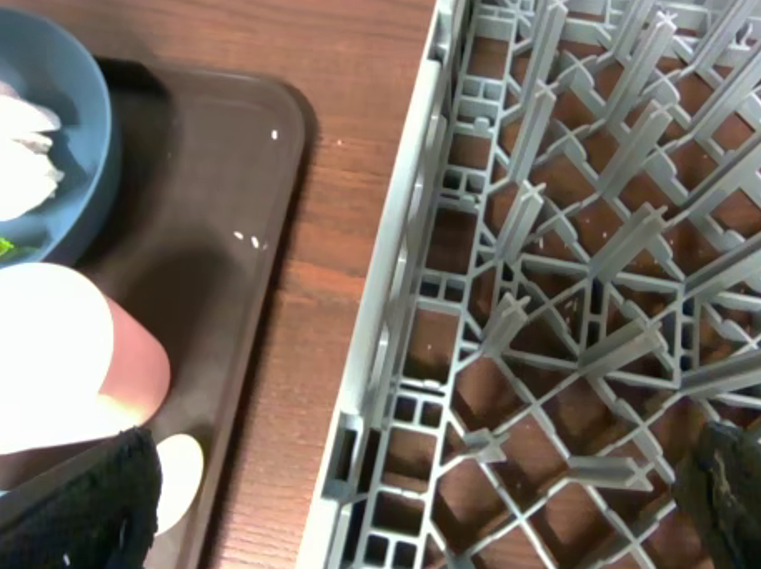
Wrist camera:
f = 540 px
Question: If we only count the gripper's forward direction, how far is the cup at pixel <44, 371> from the fingertips (cm)? Digits only.
Answer: 10.2

Question: How far is the brown tray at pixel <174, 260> from where the fingertips are (cm)? Digits only.
Answer: 26.7

Question: What distance is the bowl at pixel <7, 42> from the robot's fingertips (cm)? Digits only.
Answer: 38.3

Question: How much do the fingers need to go left or right to get in line with the cup at pixel <44, 371> (cm)? Digits only. Positive means right.
Answer: -14.5

